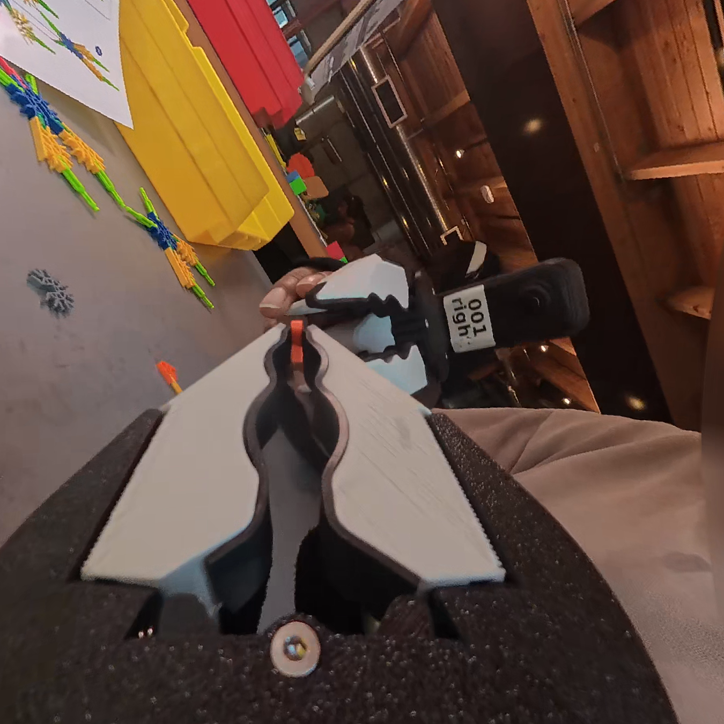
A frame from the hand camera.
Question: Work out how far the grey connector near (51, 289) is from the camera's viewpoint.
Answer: 19.1 cm

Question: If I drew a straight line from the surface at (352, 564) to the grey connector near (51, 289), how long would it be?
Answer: 20.4 cm

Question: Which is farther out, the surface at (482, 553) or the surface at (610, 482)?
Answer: The surface at (610, 482)

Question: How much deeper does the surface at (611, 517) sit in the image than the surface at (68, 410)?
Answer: 15.0 cm

